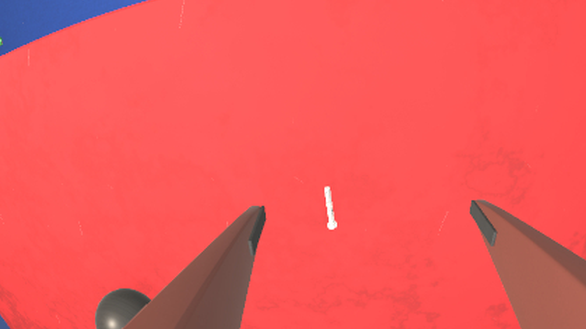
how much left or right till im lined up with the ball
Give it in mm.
left 208
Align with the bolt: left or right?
left
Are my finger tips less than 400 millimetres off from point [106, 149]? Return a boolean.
true
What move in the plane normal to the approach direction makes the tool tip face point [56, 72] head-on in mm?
left 238; up 47
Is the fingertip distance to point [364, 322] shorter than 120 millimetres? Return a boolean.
false
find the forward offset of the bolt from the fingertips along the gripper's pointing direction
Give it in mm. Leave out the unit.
113
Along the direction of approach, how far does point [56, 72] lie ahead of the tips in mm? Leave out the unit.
123
